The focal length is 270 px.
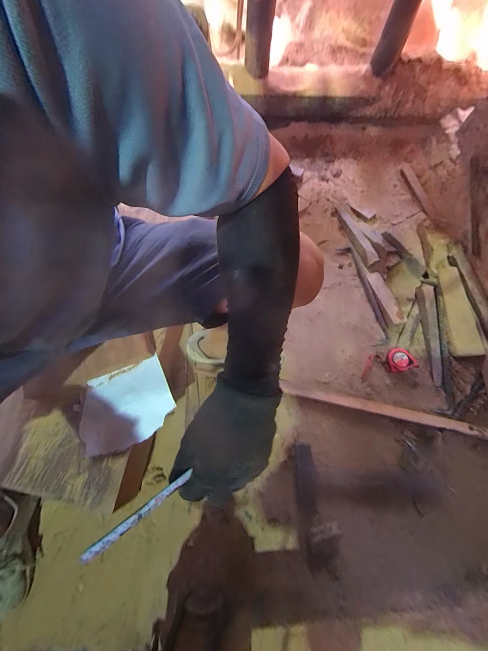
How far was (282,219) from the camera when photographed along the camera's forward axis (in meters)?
0.278

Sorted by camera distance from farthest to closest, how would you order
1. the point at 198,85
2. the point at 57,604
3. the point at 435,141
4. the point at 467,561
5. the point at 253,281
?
the point at 435,141
the point at 467,561
the point at 57,604
the point at 253,281
the point at 198,85

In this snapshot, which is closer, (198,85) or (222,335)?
(198,85)

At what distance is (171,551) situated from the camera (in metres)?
0.628

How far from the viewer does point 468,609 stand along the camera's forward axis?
1.646ft

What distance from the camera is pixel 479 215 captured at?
2.832 feet

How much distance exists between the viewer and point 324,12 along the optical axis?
1.193 m

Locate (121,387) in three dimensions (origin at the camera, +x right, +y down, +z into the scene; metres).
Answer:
(-0.259, 0.130, 0.571)

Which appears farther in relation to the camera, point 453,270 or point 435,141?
point 435,141

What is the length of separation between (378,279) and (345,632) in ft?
2.768

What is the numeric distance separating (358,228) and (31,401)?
1.042 metres

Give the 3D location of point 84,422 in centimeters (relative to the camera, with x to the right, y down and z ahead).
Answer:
(-32.6, 19.9, 55.3)

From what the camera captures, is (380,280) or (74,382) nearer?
(74,382)

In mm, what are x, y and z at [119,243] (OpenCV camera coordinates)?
(-196, -129, 428)

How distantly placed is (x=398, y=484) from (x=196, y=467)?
670 mm

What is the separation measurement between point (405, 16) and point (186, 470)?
4.423 feet

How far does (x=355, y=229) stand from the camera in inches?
36.67

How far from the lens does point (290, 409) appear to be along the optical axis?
73.7 centimetres

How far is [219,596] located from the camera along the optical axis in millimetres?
561

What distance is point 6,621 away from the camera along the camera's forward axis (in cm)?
57.1

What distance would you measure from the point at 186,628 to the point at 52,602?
0.333 meters

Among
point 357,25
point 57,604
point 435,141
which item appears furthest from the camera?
point 357,25

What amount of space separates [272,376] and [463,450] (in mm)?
795
